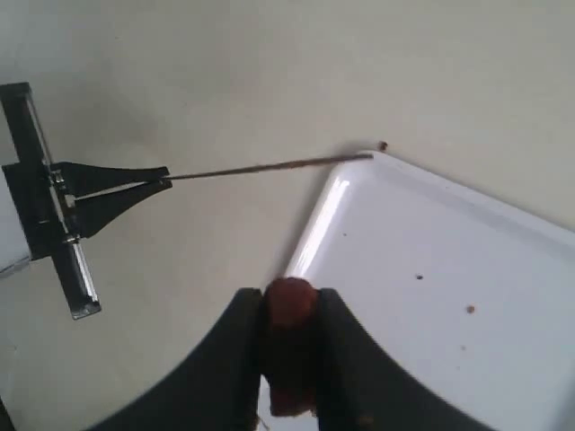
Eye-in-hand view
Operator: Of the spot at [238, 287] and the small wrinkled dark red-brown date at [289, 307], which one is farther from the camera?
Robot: the spot at [238, 287]
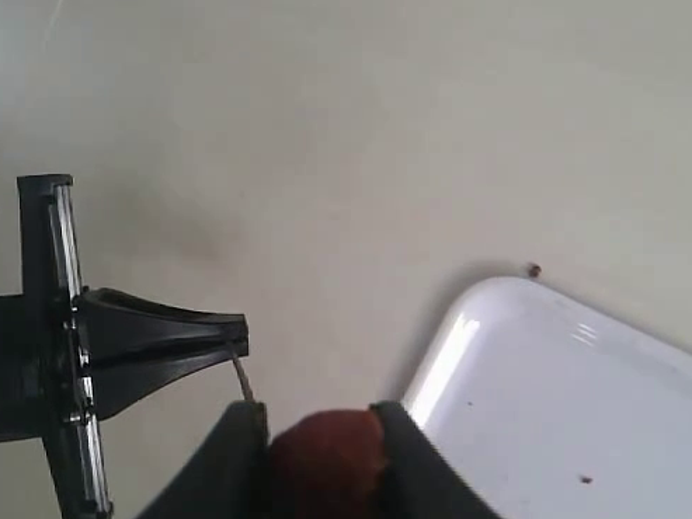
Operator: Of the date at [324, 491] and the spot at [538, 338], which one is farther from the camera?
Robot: the spot at [538, 338]
